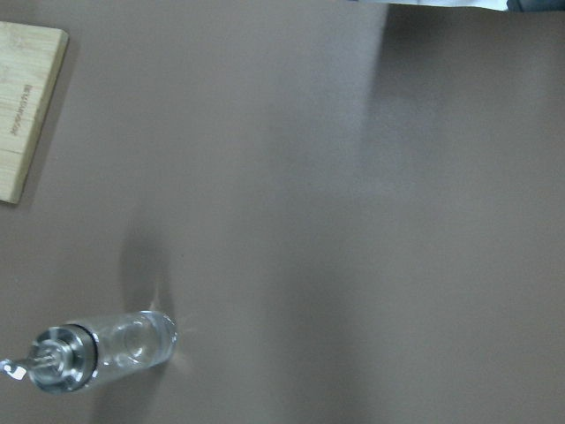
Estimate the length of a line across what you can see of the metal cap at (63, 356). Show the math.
Physical span ≈ 5.1 cm
Opposite edges: (63, 325), (63, 392)
Span in pixels = 392 − 325 = 67 px
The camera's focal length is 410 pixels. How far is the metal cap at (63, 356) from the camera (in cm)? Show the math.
Distance = focal length × physical span ÷ span in pixels = 410 × 5.1 ÷ 67 = 31.2 cm
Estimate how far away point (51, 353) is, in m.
0.31
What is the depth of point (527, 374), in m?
0.41
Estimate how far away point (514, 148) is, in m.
0.45
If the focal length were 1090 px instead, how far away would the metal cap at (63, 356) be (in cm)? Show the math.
Distance = focal length × physical span ÷ span in pixels = 1090 × 5.1 ÷ 67 = 83.0 cm
